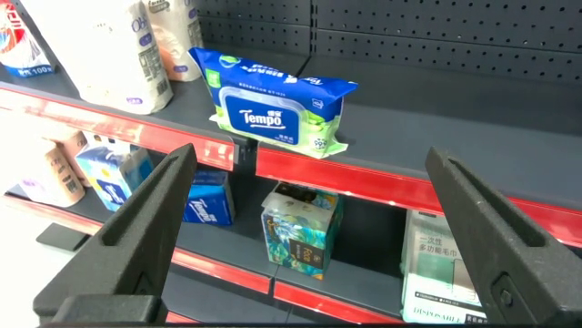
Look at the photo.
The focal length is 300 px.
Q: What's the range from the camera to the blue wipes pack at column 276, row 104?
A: 37.0 cm.
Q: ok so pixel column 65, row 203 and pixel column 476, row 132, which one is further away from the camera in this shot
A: Pixel column 65, row 203.
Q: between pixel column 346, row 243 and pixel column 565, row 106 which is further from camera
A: Pixel column 346, row 243.
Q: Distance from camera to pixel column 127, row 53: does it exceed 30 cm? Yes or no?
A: Yes.
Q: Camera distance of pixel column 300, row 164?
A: 41.6 cm.
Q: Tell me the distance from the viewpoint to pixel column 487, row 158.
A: 37.9 cm.
